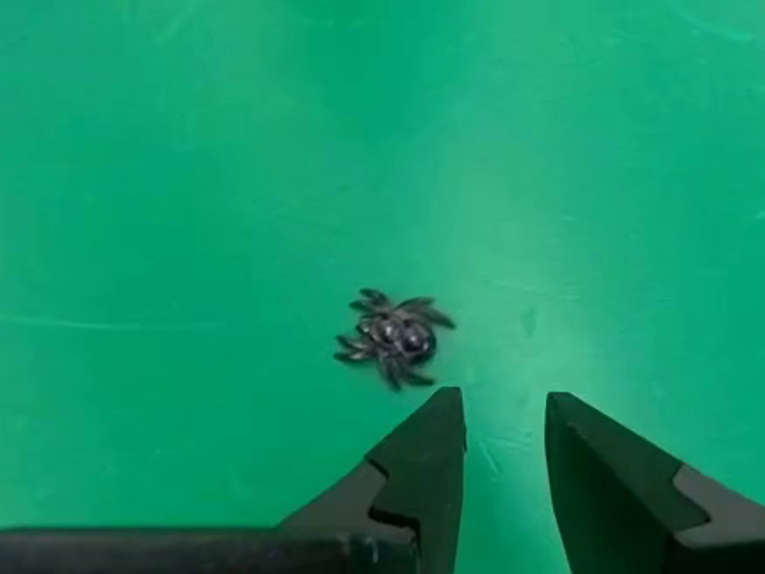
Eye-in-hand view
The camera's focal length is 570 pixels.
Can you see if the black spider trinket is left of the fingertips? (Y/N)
Y.
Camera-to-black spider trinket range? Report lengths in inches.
About 6.4 inches.
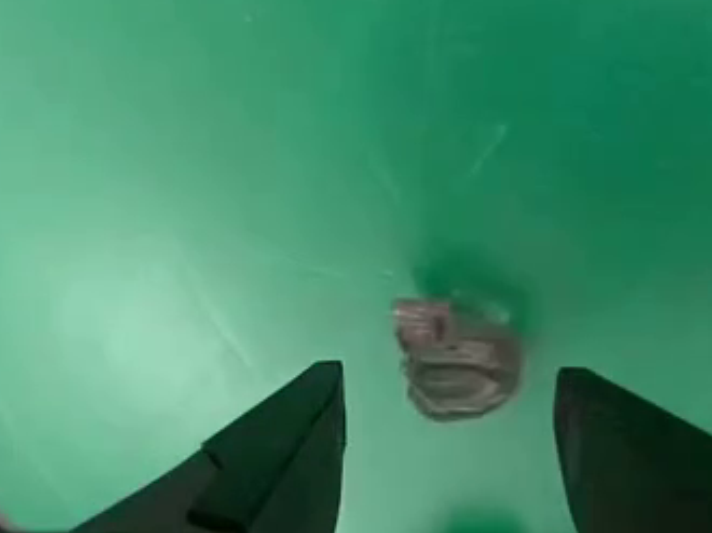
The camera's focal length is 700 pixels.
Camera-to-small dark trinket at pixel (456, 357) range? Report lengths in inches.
About 4.5 inches.
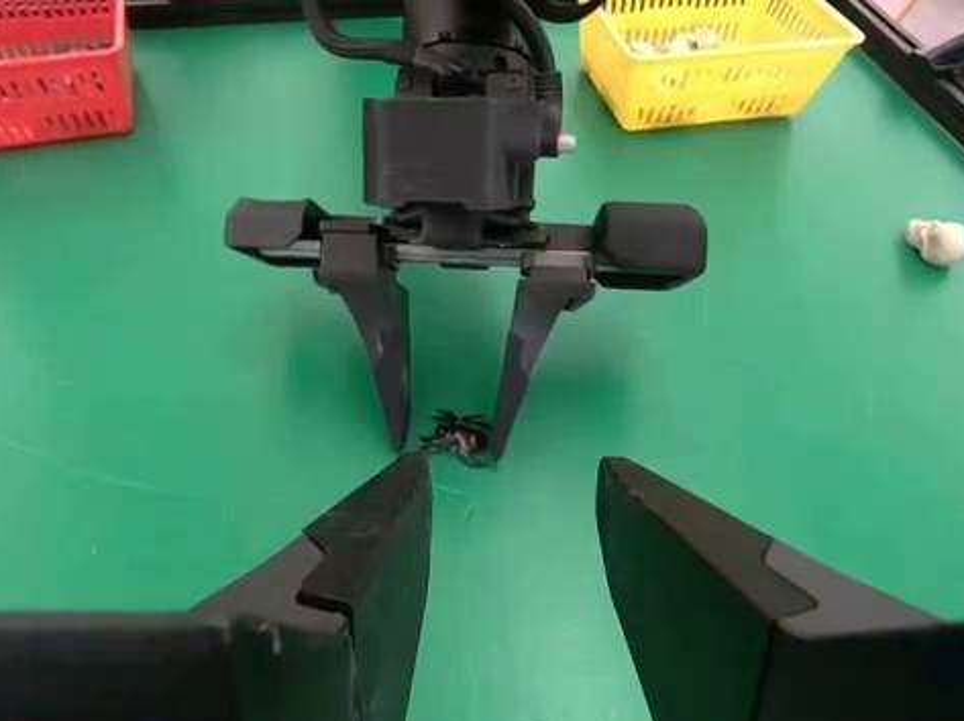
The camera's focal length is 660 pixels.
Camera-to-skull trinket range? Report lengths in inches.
About 13.7 inches.
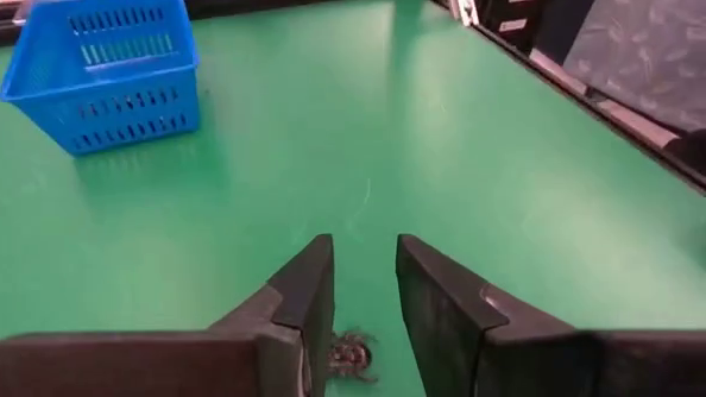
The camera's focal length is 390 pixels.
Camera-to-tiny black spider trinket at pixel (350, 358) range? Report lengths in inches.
About 6.9 inches.
